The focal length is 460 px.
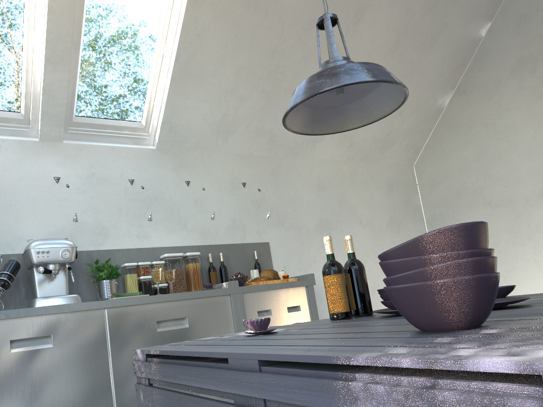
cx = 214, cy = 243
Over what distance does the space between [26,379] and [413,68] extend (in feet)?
15.2

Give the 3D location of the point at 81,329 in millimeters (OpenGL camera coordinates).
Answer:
(-849, -554, -2958)

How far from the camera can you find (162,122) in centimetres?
396

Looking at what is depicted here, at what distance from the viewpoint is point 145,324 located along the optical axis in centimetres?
316

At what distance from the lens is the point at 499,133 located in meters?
4.88

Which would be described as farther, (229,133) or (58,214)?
(229,133)

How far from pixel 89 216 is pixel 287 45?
2256 mm

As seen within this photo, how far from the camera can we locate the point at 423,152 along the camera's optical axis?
18.6ft

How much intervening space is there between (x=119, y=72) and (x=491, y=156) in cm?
395

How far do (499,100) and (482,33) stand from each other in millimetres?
752

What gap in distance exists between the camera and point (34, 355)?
2796 mm

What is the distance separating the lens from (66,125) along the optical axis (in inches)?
146

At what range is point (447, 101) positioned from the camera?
534cm

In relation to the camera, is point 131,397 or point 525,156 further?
point 525,156

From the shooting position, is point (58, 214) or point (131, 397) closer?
point (131, 397)

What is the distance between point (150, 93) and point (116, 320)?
1968 mm

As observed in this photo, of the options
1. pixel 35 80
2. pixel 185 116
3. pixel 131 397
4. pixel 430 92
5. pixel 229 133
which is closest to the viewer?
pixel 131 397

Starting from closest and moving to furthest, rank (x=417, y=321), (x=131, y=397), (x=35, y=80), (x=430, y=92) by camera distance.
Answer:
(x=417, y=321)
(x=131, y=397)
(x=35, y=80)
(x=430, y=92)

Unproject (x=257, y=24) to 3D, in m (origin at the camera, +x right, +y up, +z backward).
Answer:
(0.38, 1.79, -3.80)

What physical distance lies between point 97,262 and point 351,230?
9.24 feet

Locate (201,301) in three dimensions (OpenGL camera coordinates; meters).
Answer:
(-0.10, -0.43, -3.41)

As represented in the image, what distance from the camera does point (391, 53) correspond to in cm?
457

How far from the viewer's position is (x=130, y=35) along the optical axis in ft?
11.8
